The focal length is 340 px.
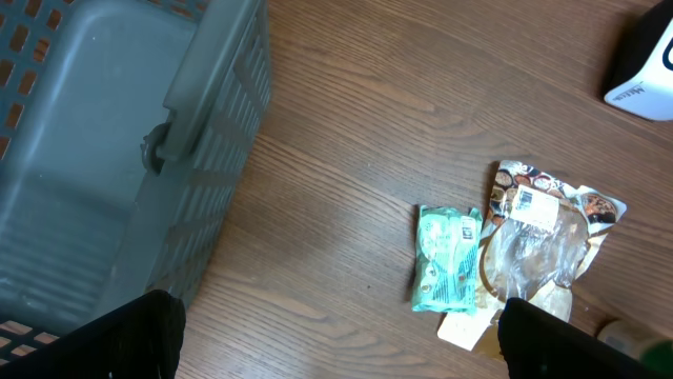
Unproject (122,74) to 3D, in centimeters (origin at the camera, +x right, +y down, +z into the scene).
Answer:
(-24.2, -13.1, 38.1)

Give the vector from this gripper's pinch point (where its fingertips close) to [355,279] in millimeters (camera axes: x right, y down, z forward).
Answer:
(23, 72, 313)

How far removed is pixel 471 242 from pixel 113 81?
44.5 cm

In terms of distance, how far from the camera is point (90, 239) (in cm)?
37.1

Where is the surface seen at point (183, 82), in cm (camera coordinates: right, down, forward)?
(-6.4, -4.5, 14.1)

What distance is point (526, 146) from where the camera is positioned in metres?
0.419

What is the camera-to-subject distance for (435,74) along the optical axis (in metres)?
0.416

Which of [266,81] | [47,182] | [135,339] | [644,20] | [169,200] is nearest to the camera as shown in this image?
[135,339]

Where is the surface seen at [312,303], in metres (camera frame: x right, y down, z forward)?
(-0.030, 0.134, 0.406)

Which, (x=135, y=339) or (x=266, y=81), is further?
(x=266, y=81)

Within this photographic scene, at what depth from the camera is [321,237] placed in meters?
0.407

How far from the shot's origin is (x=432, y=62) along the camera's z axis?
41.6 cm

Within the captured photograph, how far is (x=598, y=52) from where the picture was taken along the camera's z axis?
425mm

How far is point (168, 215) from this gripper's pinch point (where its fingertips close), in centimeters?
10.8

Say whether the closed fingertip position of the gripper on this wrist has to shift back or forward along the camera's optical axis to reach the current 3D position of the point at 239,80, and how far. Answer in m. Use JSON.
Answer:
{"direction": "forward", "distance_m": 0.133}

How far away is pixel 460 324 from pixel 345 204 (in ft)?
0.636

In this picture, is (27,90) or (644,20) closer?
(27,90)

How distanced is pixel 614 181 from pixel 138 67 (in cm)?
58.7

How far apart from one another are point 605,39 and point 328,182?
392mm

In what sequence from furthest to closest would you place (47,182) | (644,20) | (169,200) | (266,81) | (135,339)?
(644,20) > (47,182) > (266,81) > (169,200) > (135,339)

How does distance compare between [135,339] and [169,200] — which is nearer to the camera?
[135,339]

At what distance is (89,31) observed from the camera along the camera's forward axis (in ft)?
1.240

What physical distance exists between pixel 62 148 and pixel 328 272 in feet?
1.068

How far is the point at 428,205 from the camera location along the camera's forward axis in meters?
0.413

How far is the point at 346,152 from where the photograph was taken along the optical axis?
41.0 cm

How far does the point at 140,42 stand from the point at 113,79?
5.2 centimetres

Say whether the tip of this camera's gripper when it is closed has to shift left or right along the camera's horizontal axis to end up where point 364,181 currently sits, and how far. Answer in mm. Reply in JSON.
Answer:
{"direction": "right", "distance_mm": 33}
